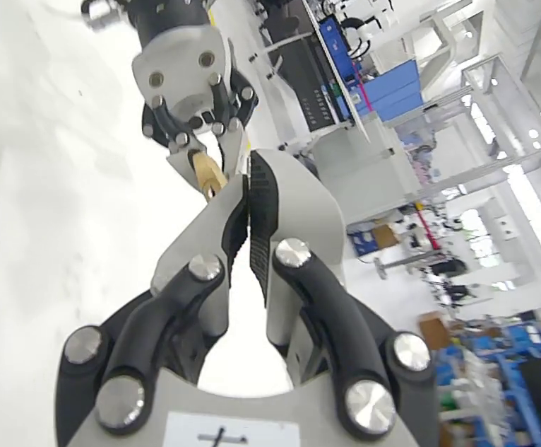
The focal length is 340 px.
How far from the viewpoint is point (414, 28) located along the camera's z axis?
5964 mm

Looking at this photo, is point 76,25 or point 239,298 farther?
point 239,298

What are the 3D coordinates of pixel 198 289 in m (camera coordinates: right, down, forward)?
(-0.017, 0.016, 0.083)

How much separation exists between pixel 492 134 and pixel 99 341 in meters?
3.830

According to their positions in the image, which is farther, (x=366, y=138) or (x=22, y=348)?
(x=366, y=138)

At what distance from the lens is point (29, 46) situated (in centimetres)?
31.8

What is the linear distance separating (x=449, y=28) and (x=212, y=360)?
7.589m

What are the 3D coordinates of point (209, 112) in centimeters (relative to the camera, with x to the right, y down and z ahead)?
(-4.5, -8.5, 24.8)

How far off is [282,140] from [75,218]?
298.3 cm

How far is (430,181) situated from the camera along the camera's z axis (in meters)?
3.196

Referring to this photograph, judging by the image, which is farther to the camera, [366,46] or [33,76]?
[366,46]

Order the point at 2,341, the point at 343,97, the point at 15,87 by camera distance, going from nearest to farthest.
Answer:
the point at 2,341, the point at 15,87, the point at 343,97

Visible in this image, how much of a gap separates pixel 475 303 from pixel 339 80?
184.30 inches

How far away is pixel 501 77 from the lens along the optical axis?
3.037 metres

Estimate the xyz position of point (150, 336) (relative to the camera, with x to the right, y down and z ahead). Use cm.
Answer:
(-2.5, 2.4, 7.2)

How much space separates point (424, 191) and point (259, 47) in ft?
7.526

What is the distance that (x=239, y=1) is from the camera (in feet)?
11.785

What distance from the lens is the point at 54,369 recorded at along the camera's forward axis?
26.6cm

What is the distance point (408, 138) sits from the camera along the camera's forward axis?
3222 millimetres

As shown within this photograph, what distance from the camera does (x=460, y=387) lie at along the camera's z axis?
10.096ft

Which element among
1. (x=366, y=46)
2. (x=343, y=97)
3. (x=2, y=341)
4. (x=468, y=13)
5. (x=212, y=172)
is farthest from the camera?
(x=468, y=13)

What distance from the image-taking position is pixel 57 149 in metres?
0.319

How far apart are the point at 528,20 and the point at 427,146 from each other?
3.979 m
